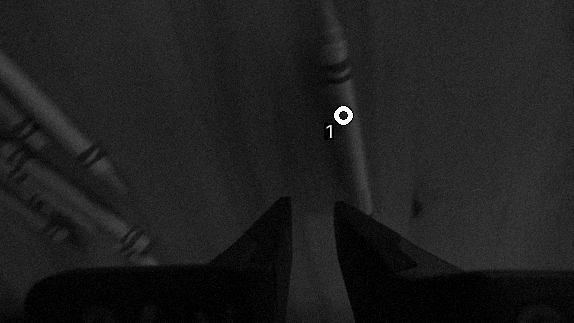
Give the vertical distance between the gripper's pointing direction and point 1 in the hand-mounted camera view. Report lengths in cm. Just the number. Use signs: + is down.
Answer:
-3.5
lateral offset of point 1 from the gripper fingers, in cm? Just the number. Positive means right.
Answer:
0.7
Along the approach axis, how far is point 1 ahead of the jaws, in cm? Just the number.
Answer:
0.6
